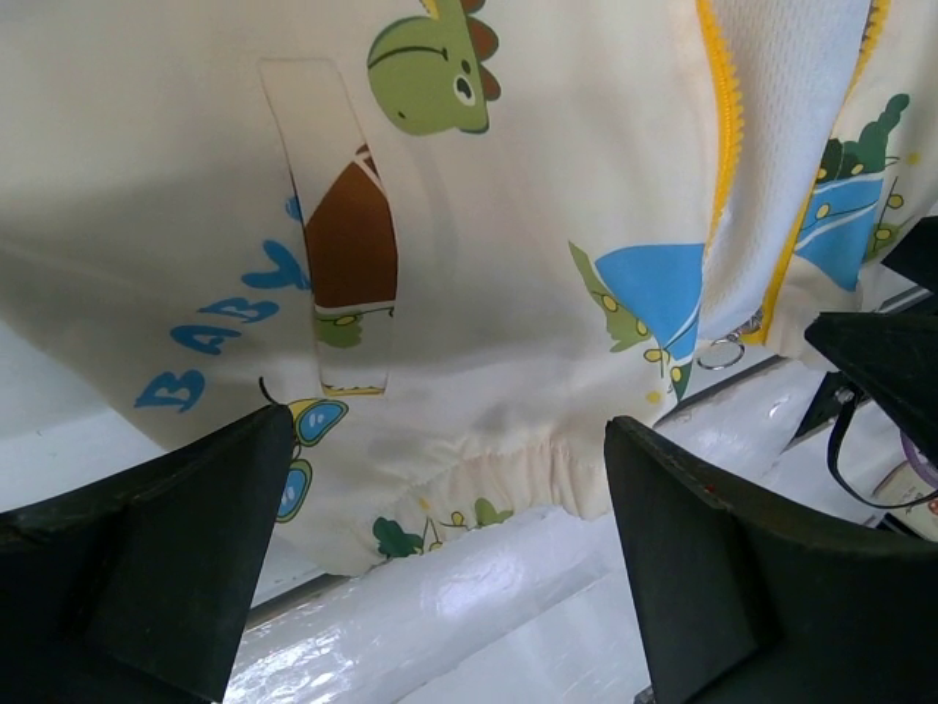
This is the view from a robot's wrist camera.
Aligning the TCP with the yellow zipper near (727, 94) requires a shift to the right.
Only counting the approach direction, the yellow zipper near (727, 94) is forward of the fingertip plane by 6.3 centimetres.
